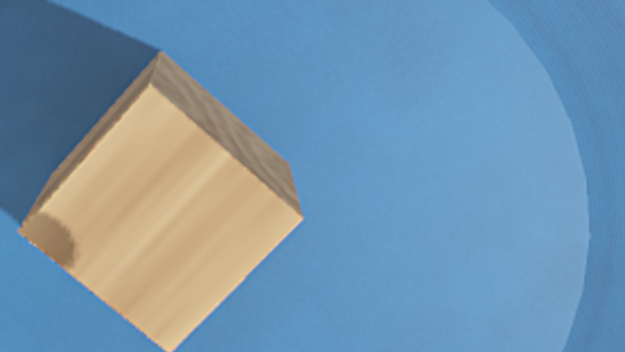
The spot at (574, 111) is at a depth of 199 millimeters.
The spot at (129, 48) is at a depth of 187 millimeters.
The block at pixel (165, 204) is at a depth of 160 millimeters.
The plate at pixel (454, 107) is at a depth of 197 millimeters.
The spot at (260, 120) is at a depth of 194 millimeters.
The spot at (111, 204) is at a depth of 159 millimeters.
